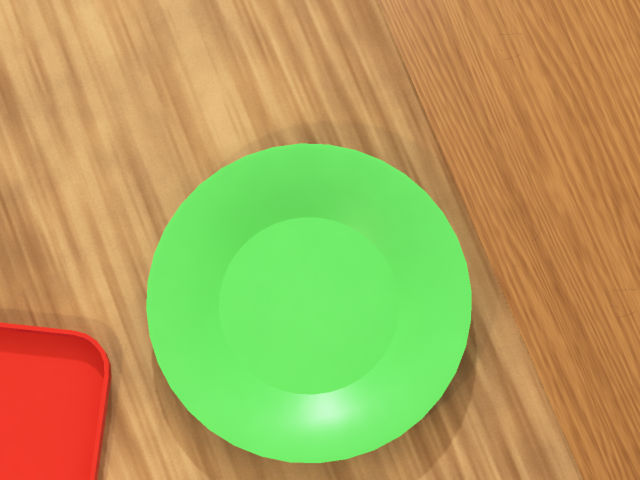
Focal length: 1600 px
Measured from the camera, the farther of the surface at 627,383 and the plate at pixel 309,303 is the surface at 627,383.
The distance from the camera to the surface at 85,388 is 0.804 metres.
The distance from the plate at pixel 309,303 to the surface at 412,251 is 0.059 metres.
